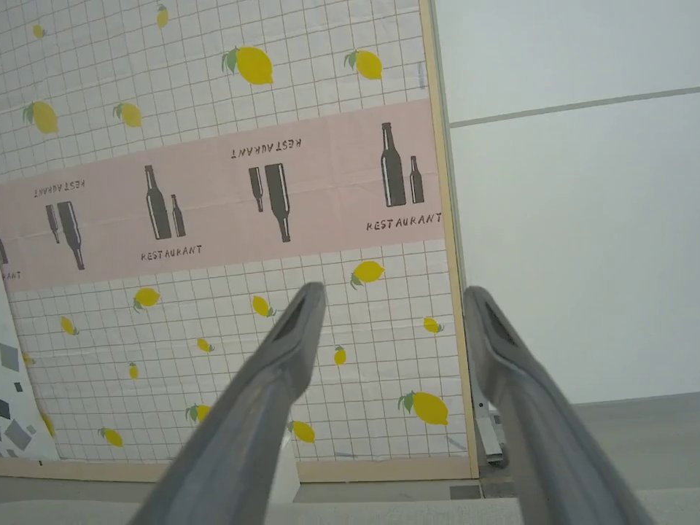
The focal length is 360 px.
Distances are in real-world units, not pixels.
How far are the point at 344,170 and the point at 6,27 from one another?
1005mm

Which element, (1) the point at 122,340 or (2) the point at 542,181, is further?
(1) the point at 122,340

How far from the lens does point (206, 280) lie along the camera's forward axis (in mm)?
955

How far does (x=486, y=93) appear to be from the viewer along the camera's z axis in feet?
2.913

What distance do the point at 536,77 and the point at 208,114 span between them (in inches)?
32.14

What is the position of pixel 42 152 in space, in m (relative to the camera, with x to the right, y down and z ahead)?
(-0.822, -0.296, 1.002)

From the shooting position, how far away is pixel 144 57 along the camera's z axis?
35.53 inches

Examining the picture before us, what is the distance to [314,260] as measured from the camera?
0.886 m

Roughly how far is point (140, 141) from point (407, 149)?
670 mm

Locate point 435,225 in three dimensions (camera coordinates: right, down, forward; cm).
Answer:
(19.7, -8.4, 80.9)

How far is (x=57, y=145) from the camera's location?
989 millimetres

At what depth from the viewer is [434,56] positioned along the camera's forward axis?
30.34 inches

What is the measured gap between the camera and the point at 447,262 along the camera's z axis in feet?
2.668

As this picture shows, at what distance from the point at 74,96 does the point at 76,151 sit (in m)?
0.138

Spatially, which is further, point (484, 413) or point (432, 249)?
point (484, 413)

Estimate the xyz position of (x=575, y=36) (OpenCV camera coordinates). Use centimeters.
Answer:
(55.6, -56.1, 82.4)

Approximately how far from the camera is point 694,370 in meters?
0.873

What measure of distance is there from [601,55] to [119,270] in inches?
53.51

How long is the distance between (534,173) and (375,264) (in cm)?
48.3

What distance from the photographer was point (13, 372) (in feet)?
3.769
